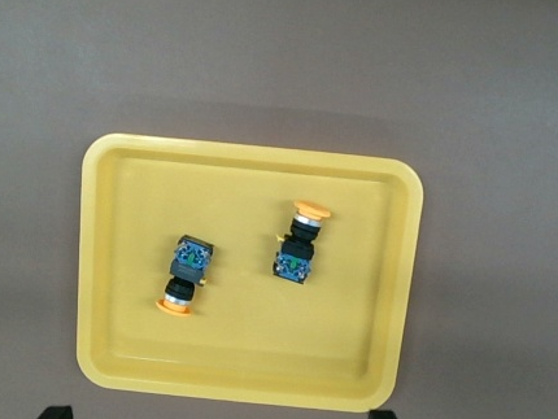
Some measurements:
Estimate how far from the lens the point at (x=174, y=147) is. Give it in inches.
It's 19.2 inches away.
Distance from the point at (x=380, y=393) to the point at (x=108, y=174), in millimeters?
Roughly 362 millimeters in a straight line.
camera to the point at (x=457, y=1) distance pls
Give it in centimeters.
Its depth is about 50.4 centimeters.
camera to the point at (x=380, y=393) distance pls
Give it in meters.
The point at (x=380, y=393) sits about 0.520 meters away.
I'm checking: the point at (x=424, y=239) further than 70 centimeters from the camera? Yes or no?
no
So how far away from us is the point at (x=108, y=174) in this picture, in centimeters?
50.6 centimeters, roughly.
